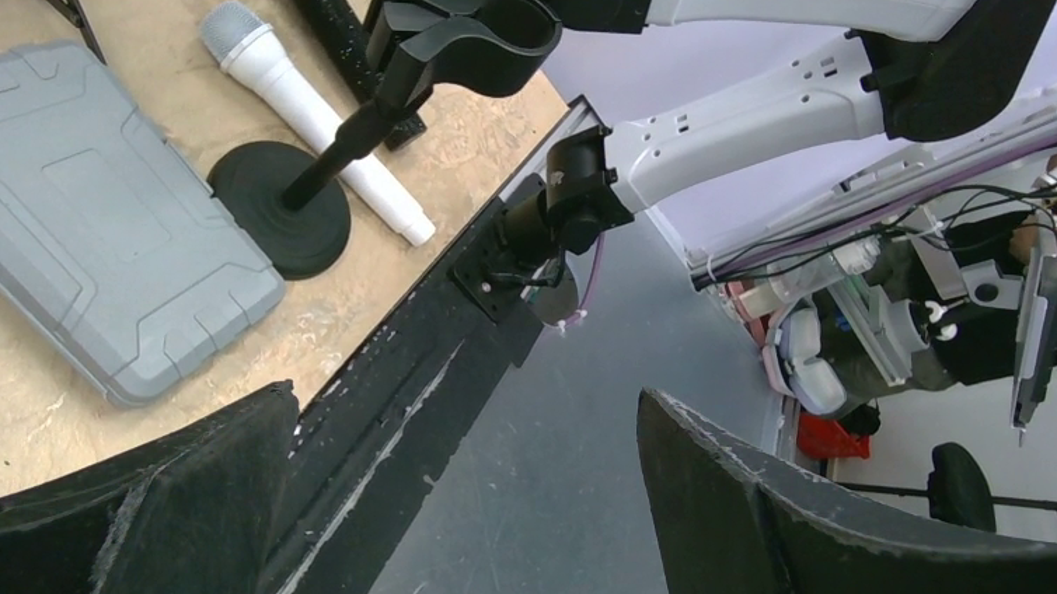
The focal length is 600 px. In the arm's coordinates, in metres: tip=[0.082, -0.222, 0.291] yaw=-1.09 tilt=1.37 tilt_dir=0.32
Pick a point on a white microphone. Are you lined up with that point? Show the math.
White microphone: pixel (240, 41)
Spot straight below the gripper: (167, 513)
Offset right in the picture ≈ -0.038 m (measured parallel to the ground, though from here the point appears right of the landing spot)
Offset up in the picture ≈ 0.313 m
Picture right, in the arm's axes = (cos(yaw), sin(yaw)) = (cos(-1.09), sin(-1.09)) = (0.462, -0.887)
Picture up, in the arm's axes = (-sin(yaw), cos(yaw)) = (0.887, 0.462)
Move = offset right × picture right + offset up × picture up = -0.038 × (0.462, -0.887) + 0.313 × (0.887, 0.462) = (0.260, 0.178) m
Goal = tip + move = (0.082, -0.222) + (0.260, 0.178) = (0.342, -0.044) m
Distance to move = √(0.260² + 0.178²) = 0.315 m
Lined up (within 0.02 m)? 0.315 ≥ 0.02, so no
